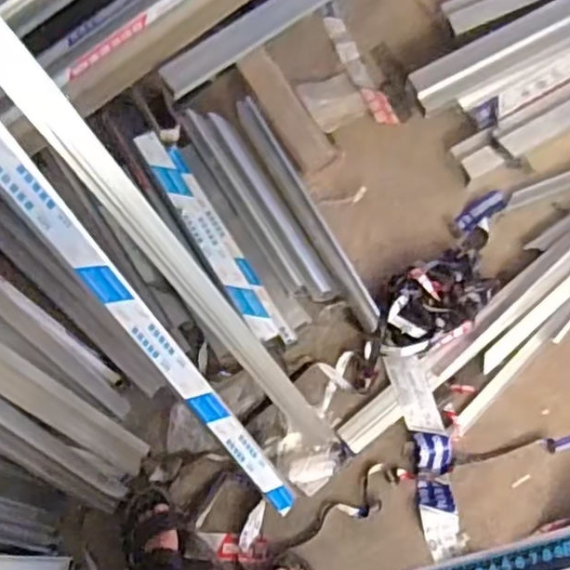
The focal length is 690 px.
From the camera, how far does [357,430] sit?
124.4cm

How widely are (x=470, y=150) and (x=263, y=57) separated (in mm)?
439

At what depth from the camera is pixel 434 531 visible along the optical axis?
1.189 meters

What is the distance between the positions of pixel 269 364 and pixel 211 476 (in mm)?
249

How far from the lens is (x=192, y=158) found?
4.375ft

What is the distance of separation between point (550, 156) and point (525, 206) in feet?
0.349

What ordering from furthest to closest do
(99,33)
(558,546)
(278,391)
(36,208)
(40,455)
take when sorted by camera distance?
1. (99,33)
2. (278,391)
3. (40,455)
4. (36,208)
5. (558,546)

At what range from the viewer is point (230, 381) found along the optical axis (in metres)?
1.244

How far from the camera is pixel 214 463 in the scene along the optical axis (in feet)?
3.993

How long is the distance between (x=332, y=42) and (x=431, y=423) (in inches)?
30.70

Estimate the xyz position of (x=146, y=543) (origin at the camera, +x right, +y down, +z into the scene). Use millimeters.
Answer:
(-252, 471, 1171)

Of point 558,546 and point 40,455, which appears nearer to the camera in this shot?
point 558,546

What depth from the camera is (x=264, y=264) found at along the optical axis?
1.272 m

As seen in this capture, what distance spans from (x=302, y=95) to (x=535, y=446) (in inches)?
31.31

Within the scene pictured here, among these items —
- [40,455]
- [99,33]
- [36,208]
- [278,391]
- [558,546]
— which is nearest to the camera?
[558,546]

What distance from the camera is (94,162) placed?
86.2cm

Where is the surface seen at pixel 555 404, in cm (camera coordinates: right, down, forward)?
(48.8, 22.5, 126.7)

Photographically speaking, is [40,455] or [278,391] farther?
[278,391]

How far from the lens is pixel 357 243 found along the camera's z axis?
54.27 inches

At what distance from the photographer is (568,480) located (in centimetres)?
122.5

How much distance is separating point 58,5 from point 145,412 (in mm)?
817

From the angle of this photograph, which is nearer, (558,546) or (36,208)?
(558,546)

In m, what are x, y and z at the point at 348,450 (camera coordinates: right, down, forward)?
(0.113, 0.307, 1.230)
